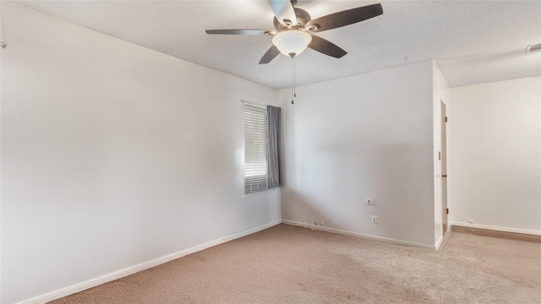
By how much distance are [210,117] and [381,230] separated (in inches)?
122

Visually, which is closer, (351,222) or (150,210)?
(150,210)

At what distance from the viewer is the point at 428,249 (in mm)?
3566

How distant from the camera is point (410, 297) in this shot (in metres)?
2.41

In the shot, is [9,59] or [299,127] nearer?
[9,59]

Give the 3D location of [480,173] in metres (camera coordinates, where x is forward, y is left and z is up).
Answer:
(4.65, -3.74, -0.38)

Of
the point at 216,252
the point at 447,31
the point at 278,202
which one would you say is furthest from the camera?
the point at 278,202

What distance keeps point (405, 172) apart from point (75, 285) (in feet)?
13.7

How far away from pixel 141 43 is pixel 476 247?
5.18 metres

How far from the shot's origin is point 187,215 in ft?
11.6

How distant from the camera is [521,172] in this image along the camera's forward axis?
432 cm

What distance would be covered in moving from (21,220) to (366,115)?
4291 millimetres

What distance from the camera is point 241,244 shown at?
3900 millimetres

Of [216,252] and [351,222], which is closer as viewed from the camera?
[216,252]

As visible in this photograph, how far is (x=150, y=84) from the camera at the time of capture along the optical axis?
10.4 feet

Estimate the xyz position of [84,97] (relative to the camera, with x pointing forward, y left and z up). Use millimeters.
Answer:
(2639, 1875, 551)

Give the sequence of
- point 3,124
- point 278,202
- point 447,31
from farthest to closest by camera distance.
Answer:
point 278,202, point 447,31, point 3,124

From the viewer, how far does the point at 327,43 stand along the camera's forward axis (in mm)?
2346

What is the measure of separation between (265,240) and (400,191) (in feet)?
7.08

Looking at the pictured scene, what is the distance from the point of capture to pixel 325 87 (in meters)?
4.57

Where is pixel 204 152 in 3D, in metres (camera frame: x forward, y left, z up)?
(3.79, 0.95, -0.01)

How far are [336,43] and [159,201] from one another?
2.84 m

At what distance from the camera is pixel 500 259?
3254 mm
